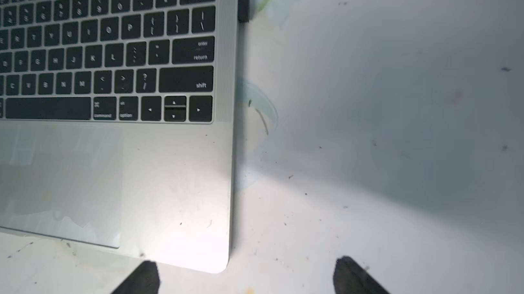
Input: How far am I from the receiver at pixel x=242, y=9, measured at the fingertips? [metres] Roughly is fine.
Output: The fingertips are 0.15 m from the receiver at pixel x=242, y=9.
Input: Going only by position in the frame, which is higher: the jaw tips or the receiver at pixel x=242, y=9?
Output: The receiver at pixel x=242, y=9 is higher in the frame.
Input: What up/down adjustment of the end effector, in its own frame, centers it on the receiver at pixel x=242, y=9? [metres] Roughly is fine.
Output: The gripper's vertical error to the receiver at pixel x=242, y=9, expressed in its own frame, is 0.10 m up.
